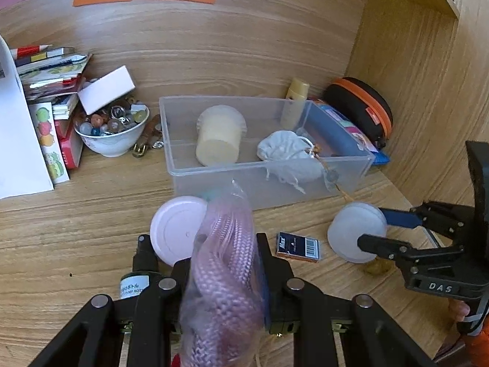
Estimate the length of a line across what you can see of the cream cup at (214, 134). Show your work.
Real span ≈ 5.6 cm
Endpoints: (198, 134), (242, 136)
Apparent span = √((242 − 198)² + (136 − 134)²) = 44 px
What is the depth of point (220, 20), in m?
0.28
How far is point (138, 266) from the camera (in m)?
0.15
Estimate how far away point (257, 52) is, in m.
0.34
